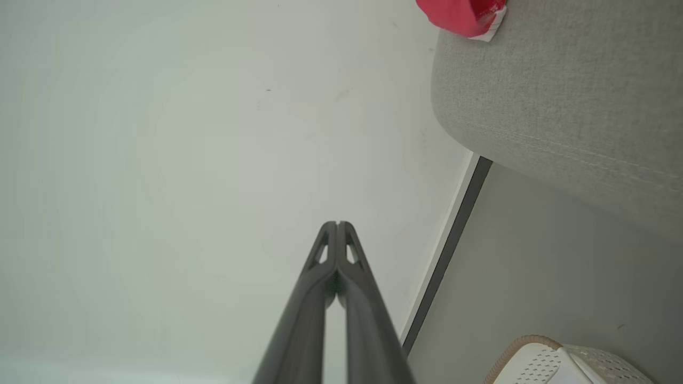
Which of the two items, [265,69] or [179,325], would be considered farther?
[179,325]

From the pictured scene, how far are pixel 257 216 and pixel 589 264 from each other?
0.708 m

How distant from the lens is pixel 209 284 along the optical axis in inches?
30.38

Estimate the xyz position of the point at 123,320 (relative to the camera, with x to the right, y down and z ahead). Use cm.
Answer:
(-69.6, 34.8, 80.8)

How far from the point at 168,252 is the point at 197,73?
0.479 metres

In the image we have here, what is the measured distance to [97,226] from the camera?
674 millimetres

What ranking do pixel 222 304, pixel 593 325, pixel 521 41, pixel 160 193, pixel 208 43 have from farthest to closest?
1. pixel 222 304
2. pixel 160 193
3. pixel 208 43
4. pixel 593 325
5. pixel 521 41

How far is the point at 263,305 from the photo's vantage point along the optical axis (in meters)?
0.817

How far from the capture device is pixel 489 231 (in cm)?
68.5

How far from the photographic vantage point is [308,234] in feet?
2.377

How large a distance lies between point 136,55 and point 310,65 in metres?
0.365

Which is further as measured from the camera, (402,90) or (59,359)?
(59,359)

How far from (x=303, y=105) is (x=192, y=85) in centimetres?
24.2

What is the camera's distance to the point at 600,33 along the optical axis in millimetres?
137

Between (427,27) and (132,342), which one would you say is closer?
(427,27)

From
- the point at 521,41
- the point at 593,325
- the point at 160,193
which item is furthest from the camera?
the point at 160,193

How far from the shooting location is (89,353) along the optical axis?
33.77 inches

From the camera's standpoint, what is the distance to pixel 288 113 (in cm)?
59.5

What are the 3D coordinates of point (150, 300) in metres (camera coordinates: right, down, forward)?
(-0.585, 0.270, 0.783)

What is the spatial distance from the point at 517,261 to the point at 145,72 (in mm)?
920

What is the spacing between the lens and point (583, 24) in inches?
5.73

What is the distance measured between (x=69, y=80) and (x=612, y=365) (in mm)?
1110

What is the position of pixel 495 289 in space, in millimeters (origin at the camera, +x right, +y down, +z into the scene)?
(385, 191, 634)
